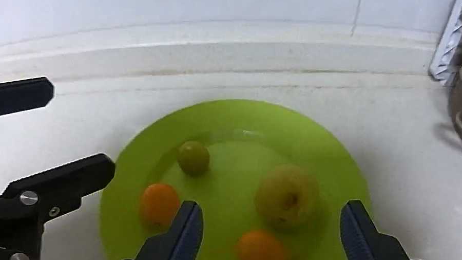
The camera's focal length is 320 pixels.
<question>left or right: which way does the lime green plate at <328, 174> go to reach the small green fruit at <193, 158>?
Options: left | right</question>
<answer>left</answer>
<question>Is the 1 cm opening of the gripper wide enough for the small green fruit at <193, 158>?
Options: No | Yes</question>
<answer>No</answer>
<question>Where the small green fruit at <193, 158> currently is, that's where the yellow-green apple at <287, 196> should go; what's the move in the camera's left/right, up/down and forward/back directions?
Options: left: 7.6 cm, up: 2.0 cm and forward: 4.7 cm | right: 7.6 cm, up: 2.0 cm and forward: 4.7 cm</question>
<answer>left: 7.6 cm, up: 2.0 cm and forward: 4.7 cm</answer>
